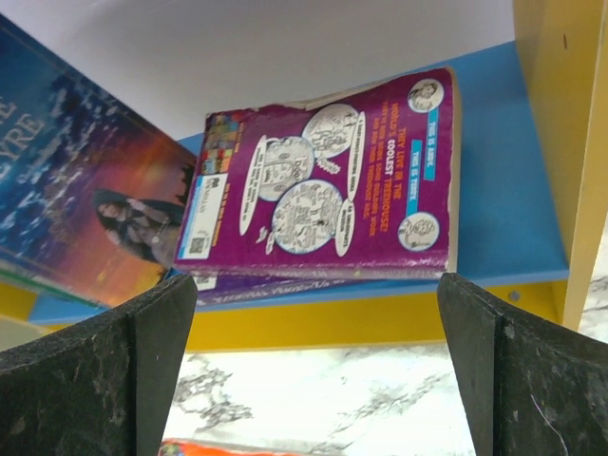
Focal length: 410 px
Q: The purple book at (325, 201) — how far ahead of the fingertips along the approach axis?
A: In the pointing direction, the distance still to close between the jaws and the purple book at (325, 201) is 10.0 centimeters.
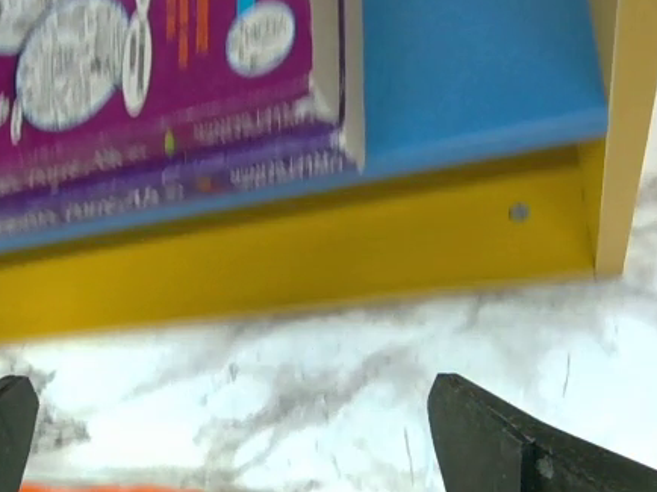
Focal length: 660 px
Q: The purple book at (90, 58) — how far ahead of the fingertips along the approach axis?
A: In the pointing direction, the distance still to close between the jaws and the purple book at (90, 58) is 13.1 centimeters.
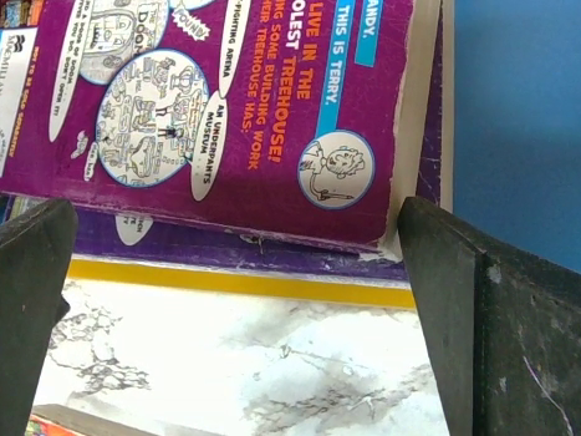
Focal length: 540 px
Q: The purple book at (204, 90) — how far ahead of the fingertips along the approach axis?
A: In the pointing direction, the distance still to close between the jaws and the purple book at (204, 90) is 4.9 centimeters.
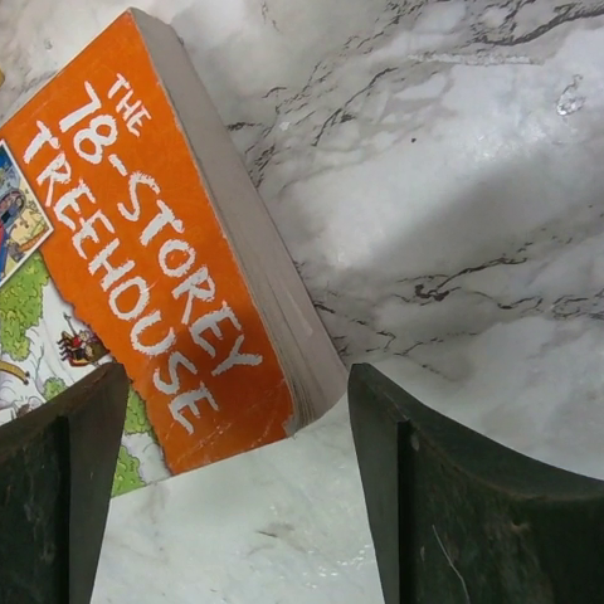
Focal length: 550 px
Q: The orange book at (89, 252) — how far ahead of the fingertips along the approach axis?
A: In the pointing direction, the distance still to close between the jaws and the orange book at (89, 252) is 4.2 centimeters.
